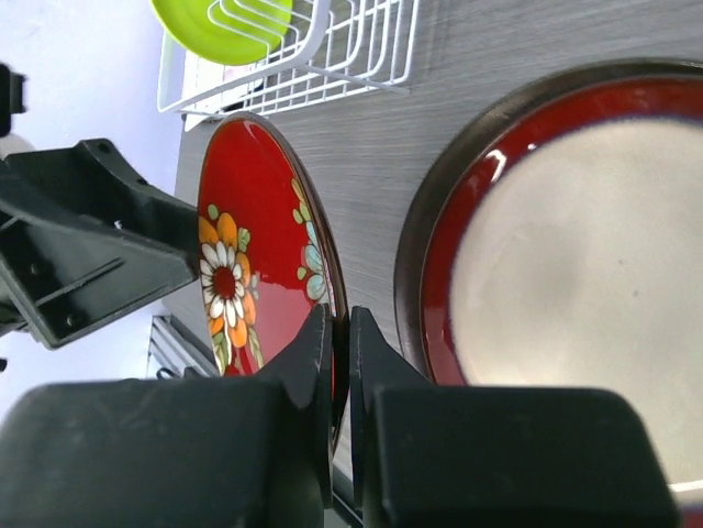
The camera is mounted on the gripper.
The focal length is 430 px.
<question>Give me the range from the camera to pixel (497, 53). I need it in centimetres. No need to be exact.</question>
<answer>28 cm</answer>
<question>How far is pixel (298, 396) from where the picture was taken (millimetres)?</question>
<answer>72 mm</answer>
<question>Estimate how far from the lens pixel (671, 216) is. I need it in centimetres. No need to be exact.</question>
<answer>18 cm</answer>
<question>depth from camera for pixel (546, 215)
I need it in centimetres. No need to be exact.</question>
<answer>22 cm</answer>
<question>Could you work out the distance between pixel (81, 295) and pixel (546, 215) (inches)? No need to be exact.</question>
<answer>10 in</answer>
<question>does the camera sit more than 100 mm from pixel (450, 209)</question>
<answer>yes</answer>
